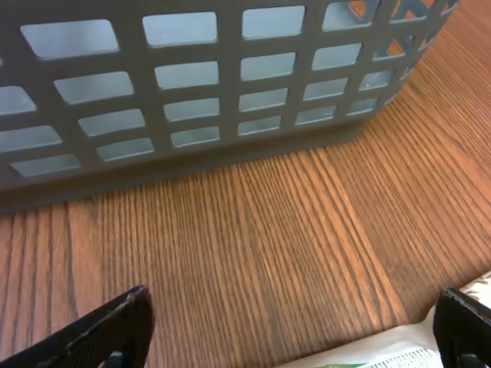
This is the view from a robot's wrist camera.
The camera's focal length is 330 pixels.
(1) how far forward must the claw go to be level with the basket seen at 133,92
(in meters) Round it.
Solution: The approach-axis offset between the TCP and the basket seen at 133,92 is 0.07 m.
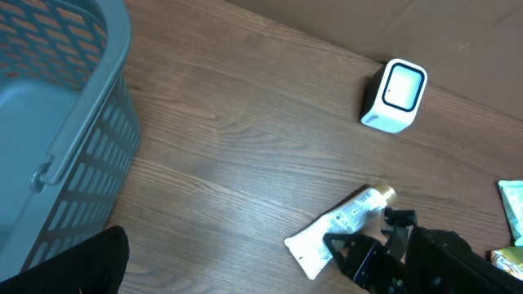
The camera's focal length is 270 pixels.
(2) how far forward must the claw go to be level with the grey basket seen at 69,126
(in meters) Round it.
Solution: The approach-axis offset between the TCP and the grey basket seen at 69,126 is 0.11 m.
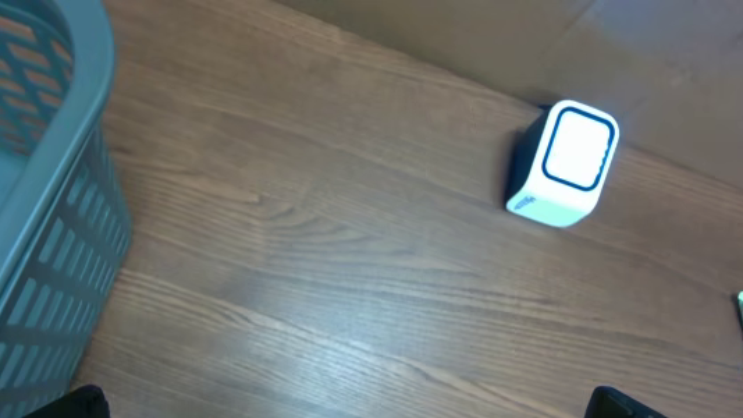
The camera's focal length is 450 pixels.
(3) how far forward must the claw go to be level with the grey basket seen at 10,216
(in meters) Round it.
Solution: The approach-axis offset between the TCP and the grey basket seen at 10,216 is 0.11 m.
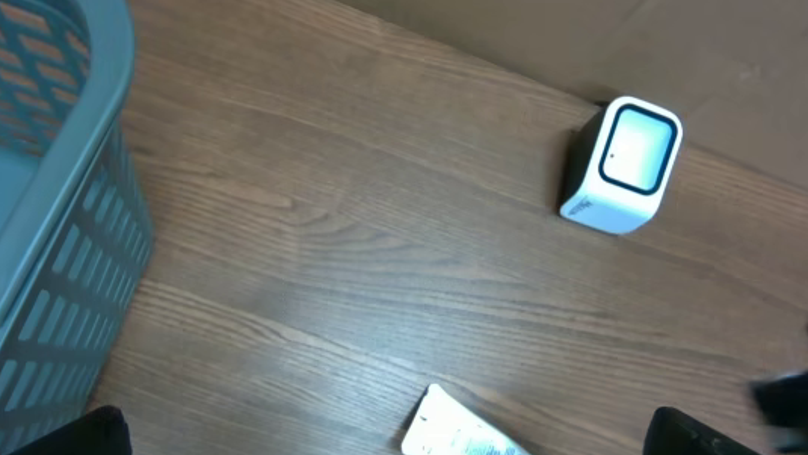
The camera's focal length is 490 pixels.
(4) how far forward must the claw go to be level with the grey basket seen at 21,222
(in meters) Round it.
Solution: The approach-axis offset between the TCP and the grey basket seen at 21,222 is 0.11 m.
